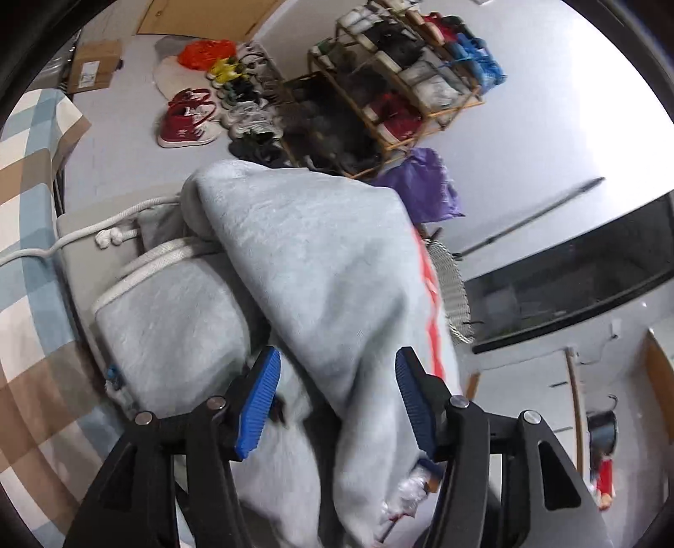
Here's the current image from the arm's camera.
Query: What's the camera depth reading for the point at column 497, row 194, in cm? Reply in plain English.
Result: It's 83.0 cm away.
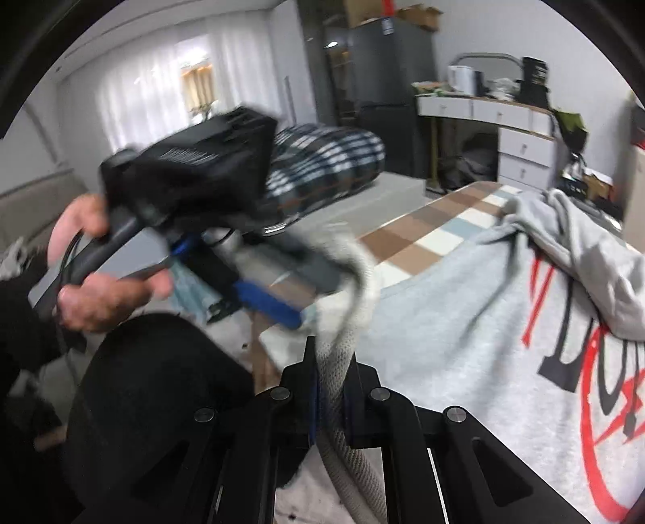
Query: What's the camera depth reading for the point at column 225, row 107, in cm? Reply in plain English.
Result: It's 199.9 cm away.
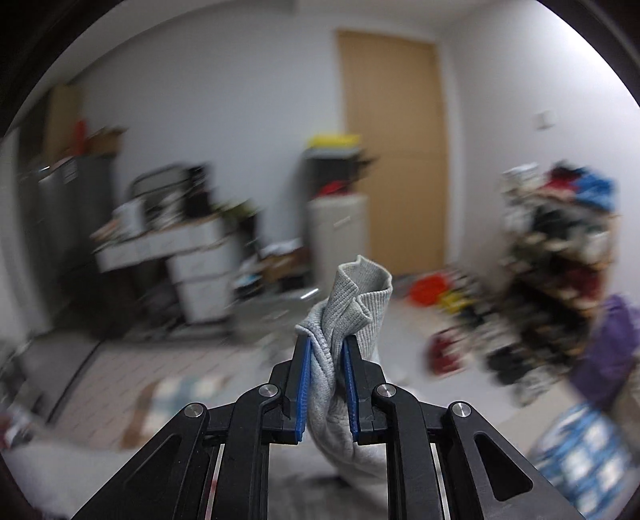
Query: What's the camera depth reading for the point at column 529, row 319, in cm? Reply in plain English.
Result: It's 91.8 cm away.
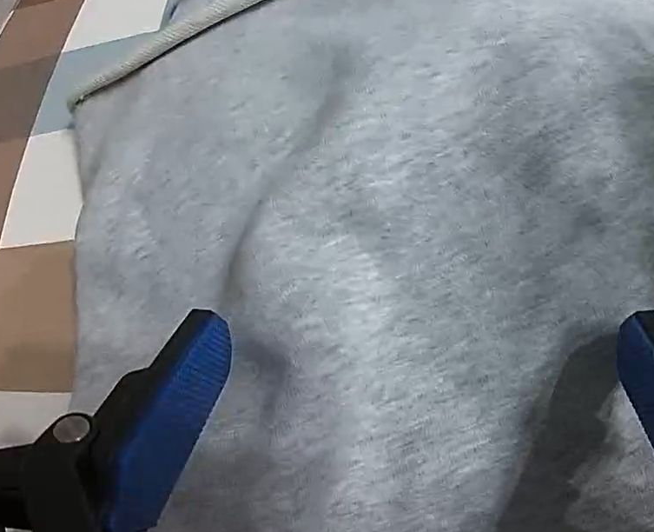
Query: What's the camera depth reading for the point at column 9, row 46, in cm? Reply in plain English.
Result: It's 26.3 cm away.
